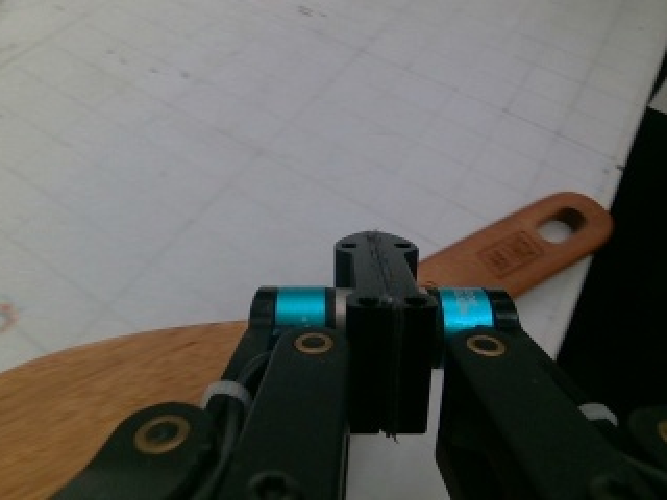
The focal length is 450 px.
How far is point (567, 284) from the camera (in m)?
0.152
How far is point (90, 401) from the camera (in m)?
0.104
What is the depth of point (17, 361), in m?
0.131
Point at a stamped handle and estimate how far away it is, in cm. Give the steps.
Position in the image: (507, 257)
Opposite edges: (500, 220), (534, 287)
Span in the image = sqrt((534 - 500)**2 + (287 - 220)**2) = 75 px
True span ~ 2.7 cm
Distance from the camera = focal length * true span / span in the image = 450 * 2.7 / 75 = 16.2 cm
